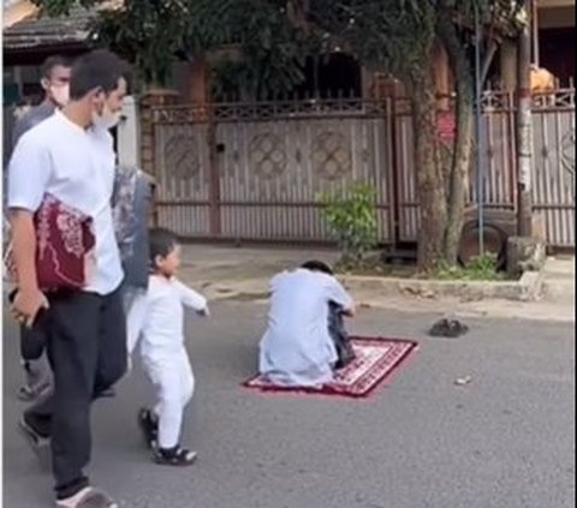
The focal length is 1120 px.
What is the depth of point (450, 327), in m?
8.055
